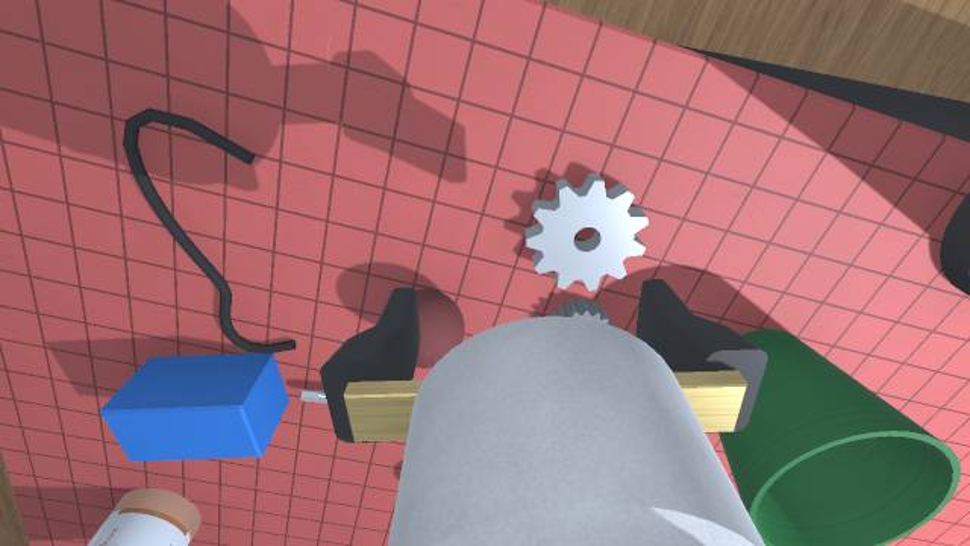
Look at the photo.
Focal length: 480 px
Question: Identify whether the cup at (841, 478) is left or right of the gripper in the image.
Answer: Pretty sure it's right.

Question: Check which is nearer my gripper tips — the gear at (581, 214) or the block at (199, 407).
Answer: The nearer one: the gear.

Question: Along the approach axis only, how far from the fingertips to point (596, 302)?
Answer: 7.9 centimeters or so.

Question: Which way to the ball at (437, 326) from the tool tip, left or right?
Answer: Left, judging by the image.

Question: Where does point (596, 302) sit, left or right, with respect to the gripper?
Answer: I'm going with right.

Question: Which one is the hand closer to, point (294, 534) or point (532, 232)?
Answer: Nearer: point (532, 232)

